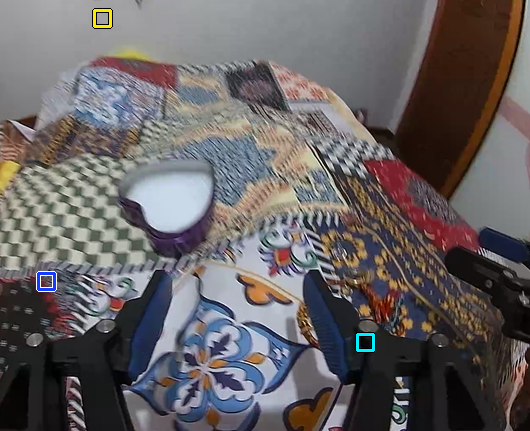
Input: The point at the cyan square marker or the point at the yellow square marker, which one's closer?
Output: The point at the cyan square marker, it seems.
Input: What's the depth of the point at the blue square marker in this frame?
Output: About 6.3 inches from the camera.
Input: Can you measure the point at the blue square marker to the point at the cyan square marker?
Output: The distance is about 9.3 inches.
